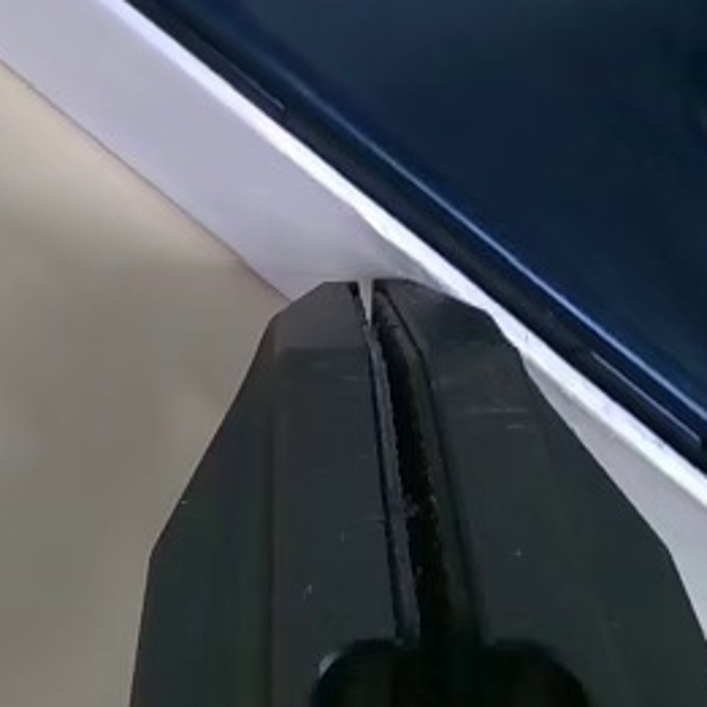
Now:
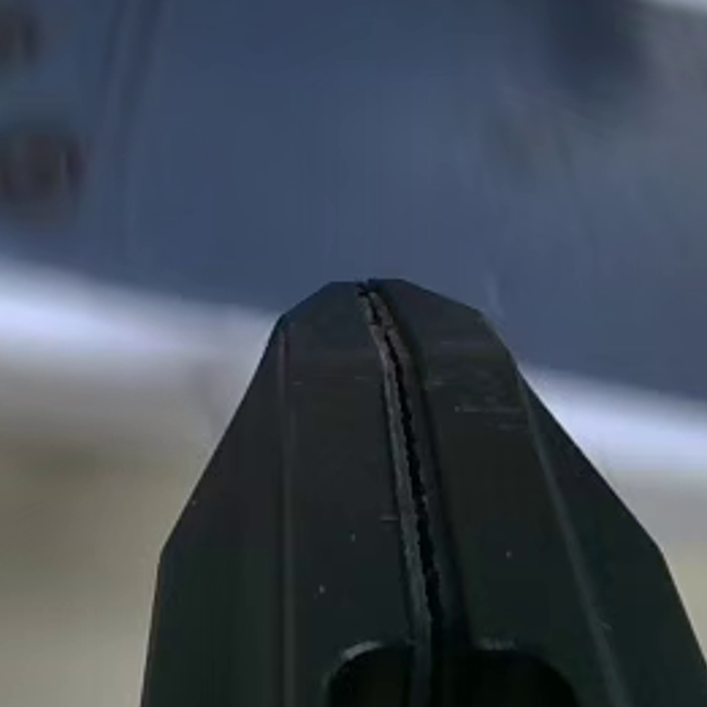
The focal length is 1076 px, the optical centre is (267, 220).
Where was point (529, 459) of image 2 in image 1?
on the gripper
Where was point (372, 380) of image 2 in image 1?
on the gripper
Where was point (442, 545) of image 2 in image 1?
on the gripper
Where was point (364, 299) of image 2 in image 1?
on the gripper
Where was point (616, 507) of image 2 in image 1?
on the gripper
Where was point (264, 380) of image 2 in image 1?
on the gripper
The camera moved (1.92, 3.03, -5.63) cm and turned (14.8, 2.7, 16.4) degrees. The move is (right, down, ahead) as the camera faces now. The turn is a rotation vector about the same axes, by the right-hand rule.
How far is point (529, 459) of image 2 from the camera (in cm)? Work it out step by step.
Same point in image 1: it moves with the camera, so can't triangulate
Depth ≈ 6.8 cm
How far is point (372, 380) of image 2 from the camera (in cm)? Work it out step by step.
Same point in image 1: it moves with the camera, so can't triangulate
Depth ≈ 7.5 cm
